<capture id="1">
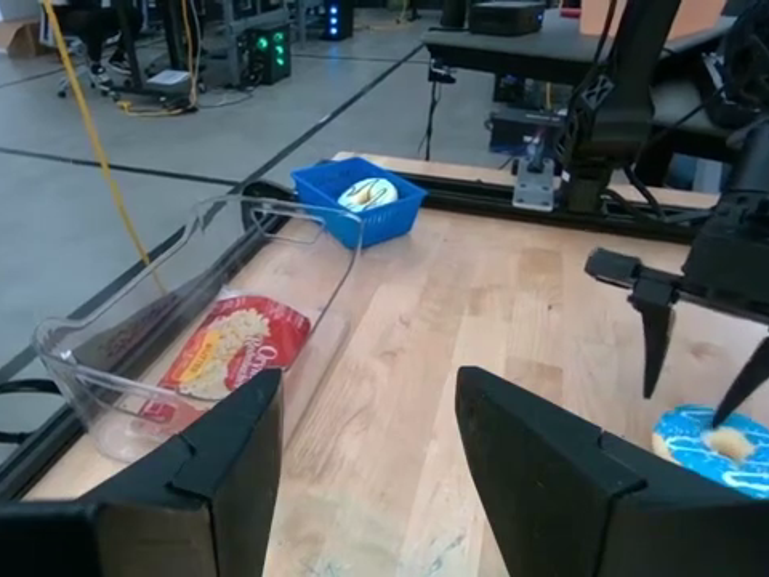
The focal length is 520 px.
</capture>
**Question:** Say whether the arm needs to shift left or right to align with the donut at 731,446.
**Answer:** right

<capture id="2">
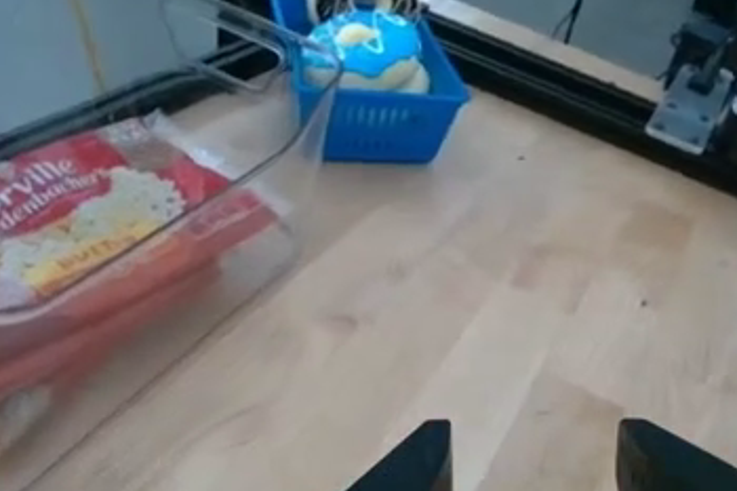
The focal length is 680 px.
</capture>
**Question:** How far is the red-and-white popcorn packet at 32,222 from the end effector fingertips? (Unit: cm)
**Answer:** 27.2 cm

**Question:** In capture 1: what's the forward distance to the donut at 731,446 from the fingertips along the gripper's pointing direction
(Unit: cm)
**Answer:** 19.4 cm

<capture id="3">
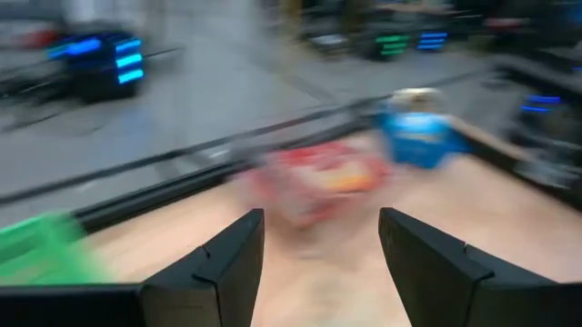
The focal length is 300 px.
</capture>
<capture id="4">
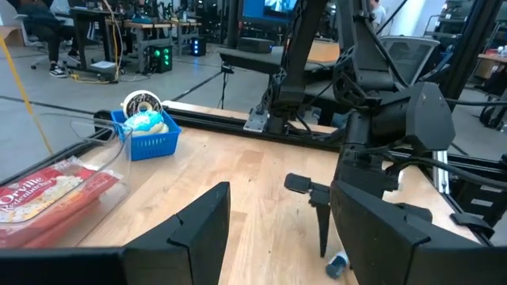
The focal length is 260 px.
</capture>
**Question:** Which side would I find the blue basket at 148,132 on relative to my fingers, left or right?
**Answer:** left

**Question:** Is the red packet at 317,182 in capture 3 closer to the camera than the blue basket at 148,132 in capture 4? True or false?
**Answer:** true

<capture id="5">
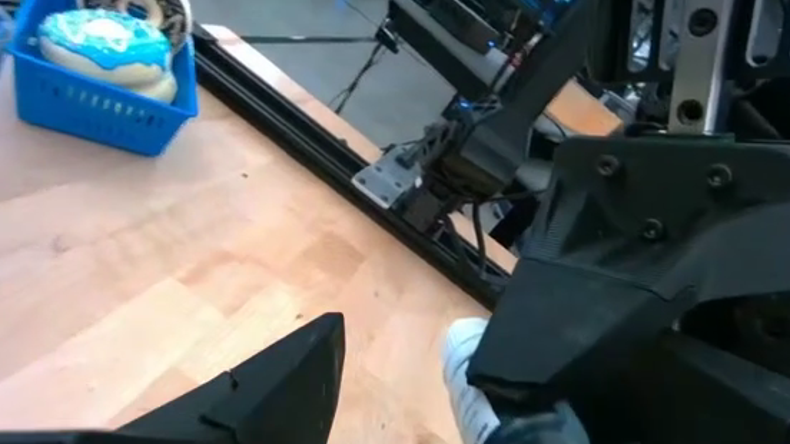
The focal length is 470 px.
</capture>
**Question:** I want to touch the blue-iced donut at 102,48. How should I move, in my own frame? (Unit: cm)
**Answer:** left: 23.7 cm, up: 7.5 cm, forward: 24.9 cm

